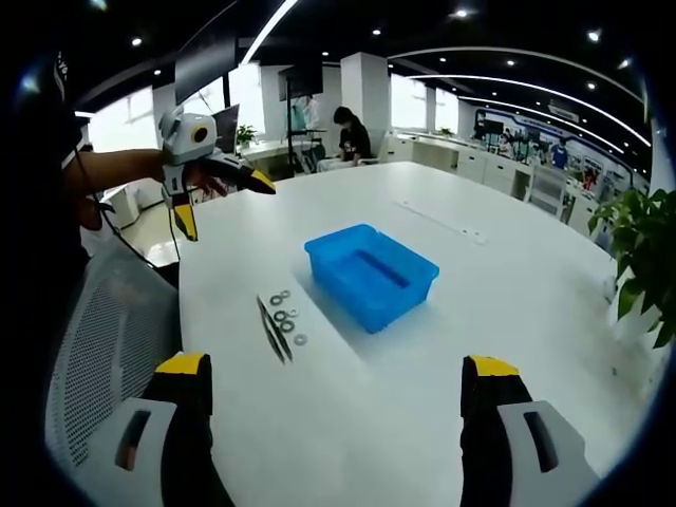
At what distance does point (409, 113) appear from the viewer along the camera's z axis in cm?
432.3

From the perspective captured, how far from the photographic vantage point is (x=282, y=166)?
2.412 m

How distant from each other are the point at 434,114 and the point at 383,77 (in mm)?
1952

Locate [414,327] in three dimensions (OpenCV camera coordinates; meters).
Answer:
(0.094, 0.091, 0.263)

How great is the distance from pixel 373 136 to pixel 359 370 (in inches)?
96.49

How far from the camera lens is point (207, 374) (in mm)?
88

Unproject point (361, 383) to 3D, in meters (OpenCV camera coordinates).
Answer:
(0.022, 0.132, 0.203)

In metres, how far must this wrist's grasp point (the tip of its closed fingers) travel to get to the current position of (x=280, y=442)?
0.127

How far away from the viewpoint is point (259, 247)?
0.430 metres

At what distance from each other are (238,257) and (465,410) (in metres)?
0.425

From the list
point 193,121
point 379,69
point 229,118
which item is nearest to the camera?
point 193,121

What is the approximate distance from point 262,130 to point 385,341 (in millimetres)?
4205

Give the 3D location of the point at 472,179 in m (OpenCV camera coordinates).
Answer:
(1.541, -0.908, 2.160)

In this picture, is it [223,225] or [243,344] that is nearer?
[243,344]

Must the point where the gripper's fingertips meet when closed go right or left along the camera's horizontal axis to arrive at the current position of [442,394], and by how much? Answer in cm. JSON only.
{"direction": "right", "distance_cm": 10.2}

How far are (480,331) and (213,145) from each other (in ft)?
1.508

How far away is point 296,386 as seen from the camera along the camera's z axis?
201mm

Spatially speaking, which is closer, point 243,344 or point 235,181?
point 243,344

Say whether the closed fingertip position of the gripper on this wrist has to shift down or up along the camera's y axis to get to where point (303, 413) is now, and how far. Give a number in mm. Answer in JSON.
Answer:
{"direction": "down", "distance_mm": 91}

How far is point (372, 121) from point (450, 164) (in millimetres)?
1956

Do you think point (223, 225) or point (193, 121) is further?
point (223, 225)

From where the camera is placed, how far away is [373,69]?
3.179 metres

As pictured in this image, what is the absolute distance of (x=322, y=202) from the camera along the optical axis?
2.042 ft

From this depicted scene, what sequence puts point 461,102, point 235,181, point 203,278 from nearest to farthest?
point 235,181
point 203,278
point 461,102

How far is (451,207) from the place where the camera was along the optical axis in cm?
59.5

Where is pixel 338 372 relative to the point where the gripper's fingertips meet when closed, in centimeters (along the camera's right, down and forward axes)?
(-0.6, 6.2, 9.1)

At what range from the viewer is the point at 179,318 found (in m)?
0.293
